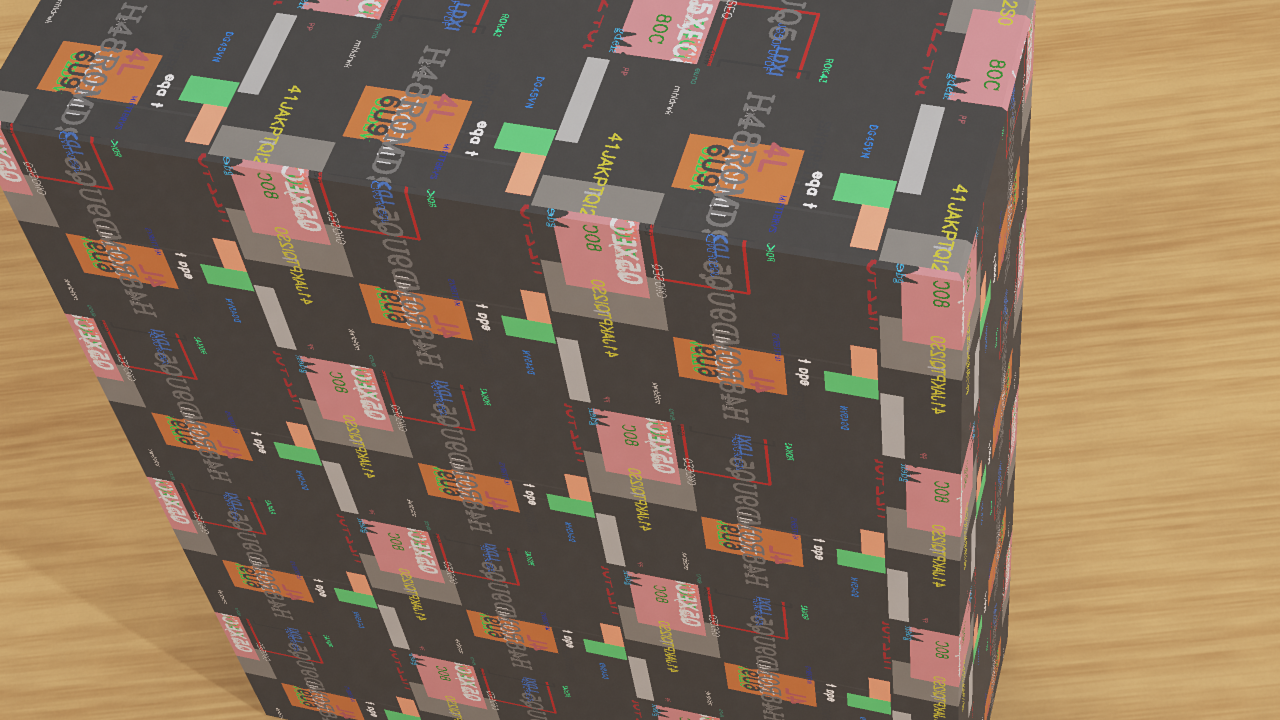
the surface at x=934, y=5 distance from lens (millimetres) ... 361
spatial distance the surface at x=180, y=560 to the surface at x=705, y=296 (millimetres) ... 246
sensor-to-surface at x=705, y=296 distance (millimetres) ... 351
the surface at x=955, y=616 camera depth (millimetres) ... 407
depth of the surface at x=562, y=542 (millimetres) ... 426
